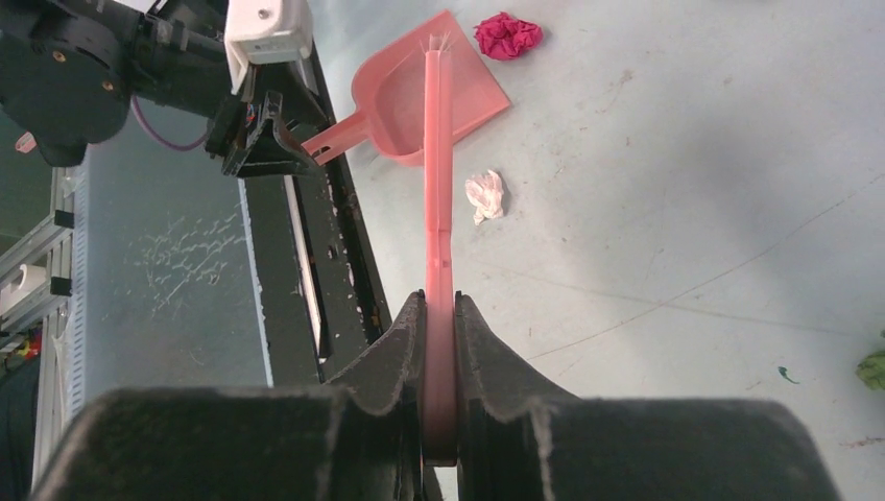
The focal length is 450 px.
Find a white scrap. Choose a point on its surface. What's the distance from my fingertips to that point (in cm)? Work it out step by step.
Where the fingertips would meet: pixel (441, 301), depth ≈ 14.9 cm
White scrap: pixel (483, 185), depth ≈ 38.5 cm
Ahead = object depth - fingertip depth = 38.5 - 14.9 = 23.6 cm
Right of the fingertips ≈ 3.3 cm
Down from the fingertips ≈ -7.3 cm
Total distance = √(ahead² + right² + down²) = √(23.6² + 3.3² + (-7.3)²) = 24.9 cm
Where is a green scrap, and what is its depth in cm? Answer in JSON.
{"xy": [864, 373], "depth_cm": 24.5}
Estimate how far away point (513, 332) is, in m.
0.352
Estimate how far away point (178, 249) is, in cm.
57.9
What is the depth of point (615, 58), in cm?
36.6
